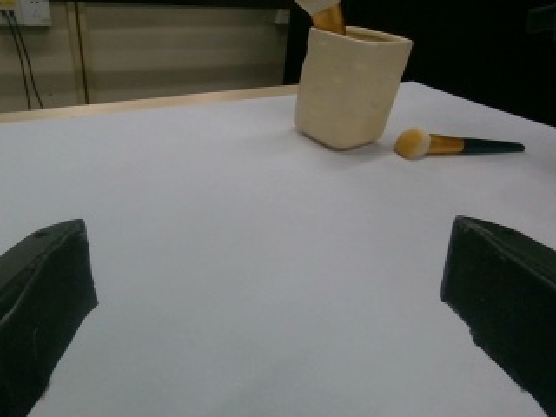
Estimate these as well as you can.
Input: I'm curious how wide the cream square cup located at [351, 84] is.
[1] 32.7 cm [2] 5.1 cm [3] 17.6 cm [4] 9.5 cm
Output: [4]
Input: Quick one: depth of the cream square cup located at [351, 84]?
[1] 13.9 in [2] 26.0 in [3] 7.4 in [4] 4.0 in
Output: [1]
